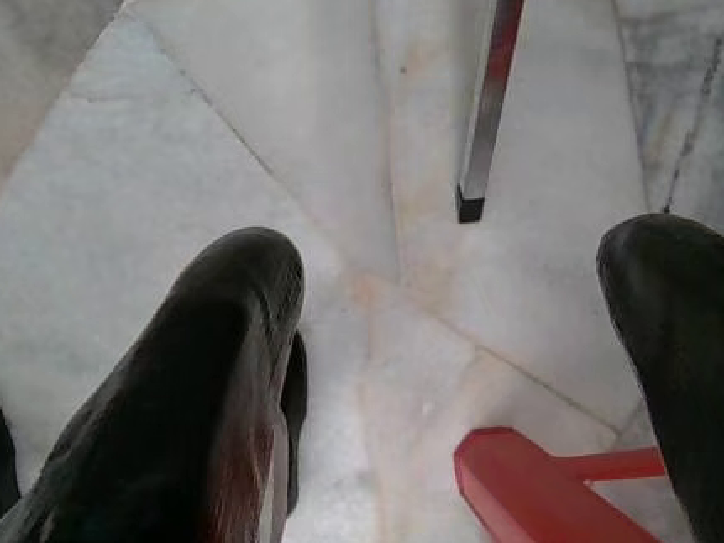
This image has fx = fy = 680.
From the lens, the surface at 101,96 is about 63.8 centimetres away.
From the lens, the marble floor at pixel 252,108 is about 64.3 centimetres away.
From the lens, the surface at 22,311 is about 63.6 centimetres away.
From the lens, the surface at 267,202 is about 64.4 centimetres away.
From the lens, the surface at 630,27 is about 65.8 centimetres away.
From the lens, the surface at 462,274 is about 65.0 centimetres away.
